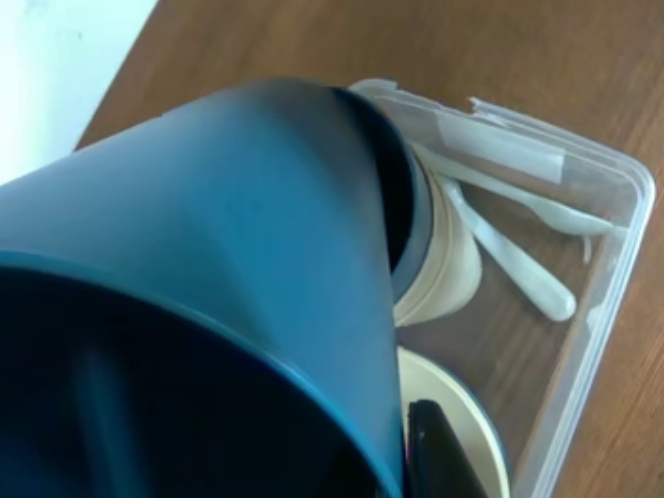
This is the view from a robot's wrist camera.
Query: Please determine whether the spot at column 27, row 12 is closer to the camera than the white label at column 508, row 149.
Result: no
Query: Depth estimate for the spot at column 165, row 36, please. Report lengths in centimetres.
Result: Roughly 54.2 cm from the viewpoint.
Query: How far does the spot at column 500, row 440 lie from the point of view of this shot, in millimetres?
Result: About 401 mm from the camera.
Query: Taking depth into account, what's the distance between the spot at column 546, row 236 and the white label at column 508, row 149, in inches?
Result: The distance is about 3.0 in.
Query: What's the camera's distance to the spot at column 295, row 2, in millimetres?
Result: Roughly 501 mm.
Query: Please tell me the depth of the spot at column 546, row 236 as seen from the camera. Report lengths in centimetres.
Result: It's about 40.4 cm away.
